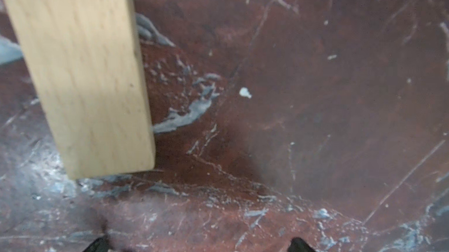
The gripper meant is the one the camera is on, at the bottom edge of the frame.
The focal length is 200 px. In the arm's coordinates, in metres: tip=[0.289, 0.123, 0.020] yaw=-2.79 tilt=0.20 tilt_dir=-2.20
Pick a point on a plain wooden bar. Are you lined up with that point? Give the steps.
Plain wooden bar: at (68, 3)
Spot straight below the gripper: (195, 229)
Offset right in the image ≈ -0.036 m
Offset up in the image ≈ 0.092 m
Image right, in the arm's axes = (cos(yaw), sin(yaw)) = (cos(-2.79), sin(-2.79)) = (-0.939, -0.344)
Image up, in the arm's axes = (-sin(yaw), cos(yaw)) = (0.344, -0.939)
Move = offset right × image right + offset up × image up = -0.036 × (-0.939, -0.344) + 0.092 × (0.344, -0.939) = (0.065, -0.074) m
Target = tip + move = (0.289, 0.123) + (0.065, -0.074) = (0.354, 0.049) m
Length of the move = √(0.065² + (-0.074)²) = 0.098 m
Lined up (within 0.02 m)? 0.098 ≥ 0.02, so no
